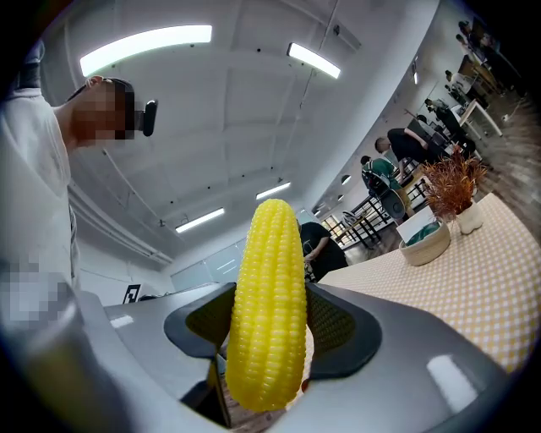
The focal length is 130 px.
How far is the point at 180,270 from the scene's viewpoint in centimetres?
292.6

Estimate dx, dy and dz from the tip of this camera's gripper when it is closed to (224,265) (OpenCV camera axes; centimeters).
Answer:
(-128.9, 127.5, 322.5)

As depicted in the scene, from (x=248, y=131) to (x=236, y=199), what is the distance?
6.759ft

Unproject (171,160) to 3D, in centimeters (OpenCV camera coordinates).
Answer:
(-196.9, -115.2, 201.7)

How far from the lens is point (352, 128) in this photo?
254.6 centimetres

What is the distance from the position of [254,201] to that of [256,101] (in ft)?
10.243

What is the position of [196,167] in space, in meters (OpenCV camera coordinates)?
(-1.670, -1.139, 2.526)

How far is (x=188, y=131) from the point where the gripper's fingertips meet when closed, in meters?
2.805

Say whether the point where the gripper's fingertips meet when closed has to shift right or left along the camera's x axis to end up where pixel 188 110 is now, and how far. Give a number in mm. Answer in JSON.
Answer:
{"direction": "left", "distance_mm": 1373}

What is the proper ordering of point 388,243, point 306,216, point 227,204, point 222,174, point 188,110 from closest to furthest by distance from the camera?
1. point 188,110
2. point 388,243
3. point 222,174
4. point 227,204
5. point 306,216

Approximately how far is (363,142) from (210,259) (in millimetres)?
5224

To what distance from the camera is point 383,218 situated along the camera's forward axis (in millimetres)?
2679

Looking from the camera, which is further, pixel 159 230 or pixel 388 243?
pixel 159 230

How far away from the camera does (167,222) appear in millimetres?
2904

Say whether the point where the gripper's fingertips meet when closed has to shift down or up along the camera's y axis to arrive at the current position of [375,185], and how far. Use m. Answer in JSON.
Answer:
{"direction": "up", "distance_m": 0.540}

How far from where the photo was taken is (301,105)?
1820mm

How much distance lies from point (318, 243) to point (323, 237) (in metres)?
0.108

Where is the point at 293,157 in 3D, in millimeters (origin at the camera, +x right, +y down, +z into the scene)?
(788, -2089, 4105)

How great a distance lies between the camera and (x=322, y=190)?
4.248 m

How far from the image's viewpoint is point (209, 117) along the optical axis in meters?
1.834

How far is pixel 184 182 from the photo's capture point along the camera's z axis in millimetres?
2598

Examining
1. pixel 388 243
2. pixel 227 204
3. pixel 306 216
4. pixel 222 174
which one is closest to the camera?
pixel 388 243

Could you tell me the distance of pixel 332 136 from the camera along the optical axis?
305.8 centimetres

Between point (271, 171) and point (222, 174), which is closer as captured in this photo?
point (222, 174)

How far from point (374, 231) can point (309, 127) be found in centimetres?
337.4

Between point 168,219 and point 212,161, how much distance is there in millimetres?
1919
